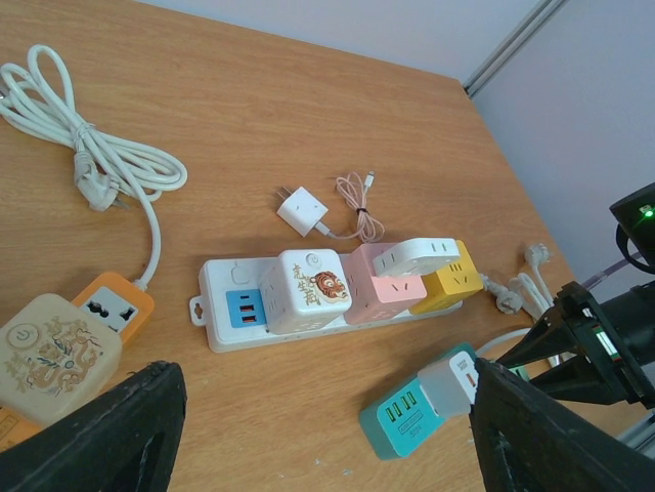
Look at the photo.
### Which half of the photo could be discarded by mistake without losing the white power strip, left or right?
right

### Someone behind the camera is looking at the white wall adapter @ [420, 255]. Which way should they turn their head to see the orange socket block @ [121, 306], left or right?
left

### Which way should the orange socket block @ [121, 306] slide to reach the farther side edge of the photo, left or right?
right

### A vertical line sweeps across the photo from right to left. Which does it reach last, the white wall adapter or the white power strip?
the white power strip

